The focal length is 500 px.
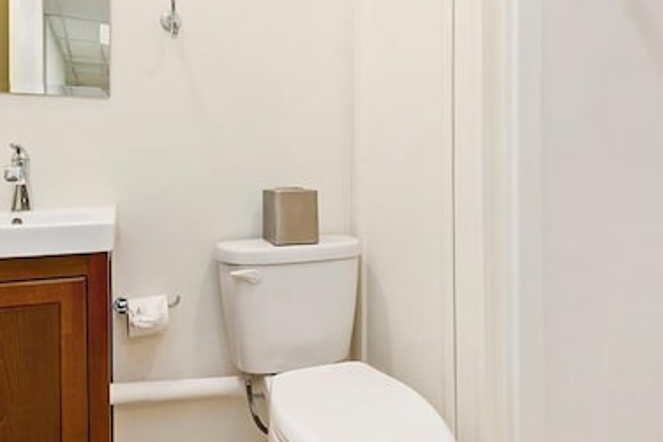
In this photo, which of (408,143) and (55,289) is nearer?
(55,289)

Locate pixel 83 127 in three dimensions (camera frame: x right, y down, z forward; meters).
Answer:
(-0.67, -0.25, 1.27)

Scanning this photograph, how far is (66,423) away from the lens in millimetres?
945

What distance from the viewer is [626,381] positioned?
1555 millimetres

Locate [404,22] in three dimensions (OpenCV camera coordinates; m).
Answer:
(0.20, -0.56, 1.41)

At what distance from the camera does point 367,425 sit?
1.09 meters

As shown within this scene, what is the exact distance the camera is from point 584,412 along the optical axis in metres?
1.48

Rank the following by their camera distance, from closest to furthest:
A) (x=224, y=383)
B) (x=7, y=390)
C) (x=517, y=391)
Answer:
1. (x=7, y=390)
2. (x=517, y=391)
3. (x=224, y=383)

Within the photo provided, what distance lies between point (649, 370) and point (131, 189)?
1.56m

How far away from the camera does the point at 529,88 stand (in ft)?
3.94

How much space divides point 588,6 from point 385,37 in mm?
523

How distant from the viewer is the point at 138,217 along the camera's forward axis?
1.36 metres

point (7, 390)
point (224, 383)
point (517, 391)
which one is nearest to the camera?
point (7, 390)

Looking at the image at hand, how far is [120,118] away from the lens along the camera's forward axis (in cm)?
131

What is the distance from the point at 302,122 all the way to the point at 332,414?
860mm

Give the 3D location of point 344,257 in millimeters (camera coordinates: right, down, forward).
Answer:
(28, 100, 1442)

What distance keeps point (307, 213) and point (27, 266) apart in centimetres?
72

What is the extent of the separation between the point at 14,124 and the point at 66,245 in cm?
51

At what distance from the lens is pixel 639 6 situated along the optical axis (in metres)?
1.48

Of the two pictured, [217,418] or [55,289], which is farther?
[217,418]

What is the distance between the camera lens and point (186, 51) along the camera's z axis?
1382 mm

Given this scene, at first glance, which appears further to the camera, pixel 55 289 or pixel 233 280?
pixel 233 280

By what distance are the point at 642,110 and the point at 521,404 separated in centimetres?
89
